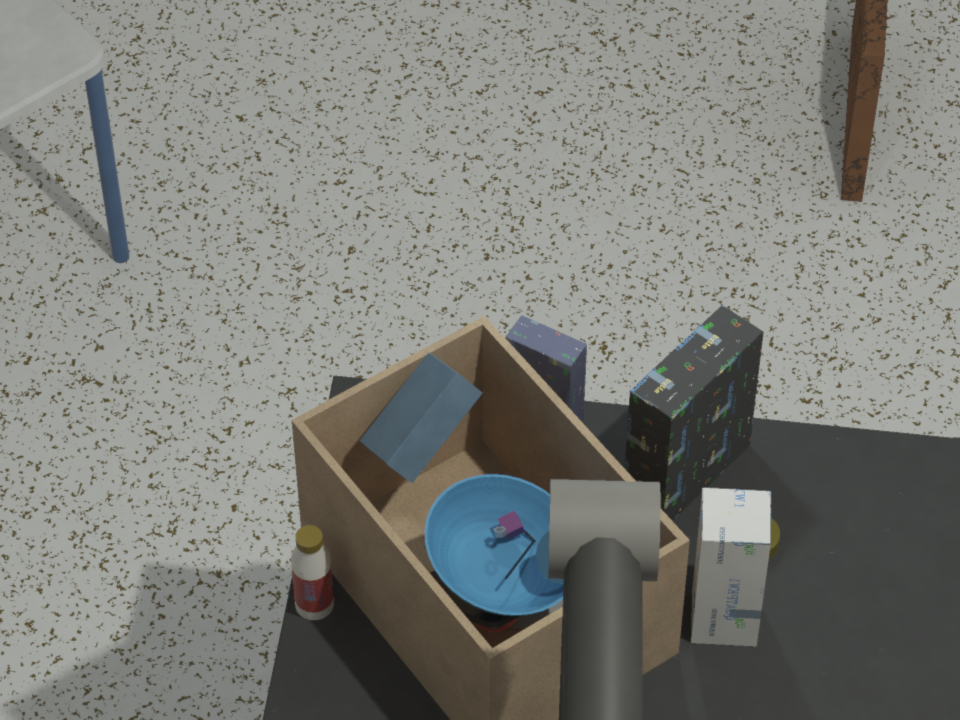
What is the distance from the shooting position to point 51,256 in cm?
456.1

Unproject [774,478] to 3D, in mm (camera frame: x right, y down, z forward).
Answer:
(348, 140, 3335)

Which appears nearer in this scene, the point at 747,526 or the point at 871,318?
the point at 747,526

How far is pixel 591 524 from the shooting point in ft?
8.478

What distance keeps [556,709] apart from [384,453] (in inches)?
13.32

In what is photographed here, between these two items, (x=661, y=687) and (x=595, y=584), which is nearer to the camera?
(x=595, y=584)

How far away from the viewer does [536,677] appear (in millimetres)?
3010

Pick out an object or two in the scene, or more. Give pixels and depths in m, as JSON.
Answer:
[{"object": "box", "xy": [695, 410], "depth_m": 3.163}]

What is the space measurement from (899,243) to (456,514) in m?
1.647

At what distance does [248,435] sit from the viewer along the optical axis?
14.218 ft

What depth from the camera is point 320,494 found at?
3.148m

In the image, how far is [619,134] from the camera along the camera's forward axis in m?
4.729

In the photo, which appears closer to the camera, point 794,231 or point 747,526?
point 747,526

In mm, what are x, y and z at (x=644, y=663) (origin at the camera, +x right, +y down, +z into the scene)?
(183, 338, 3147)

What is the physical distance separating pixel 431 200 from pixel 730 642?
160.6 cm

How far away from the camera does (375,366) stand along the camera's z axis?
4.418 m

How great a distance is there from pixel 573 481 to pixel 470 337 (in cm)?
60.7

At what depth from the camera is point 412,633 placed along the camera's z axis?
10.169 ft
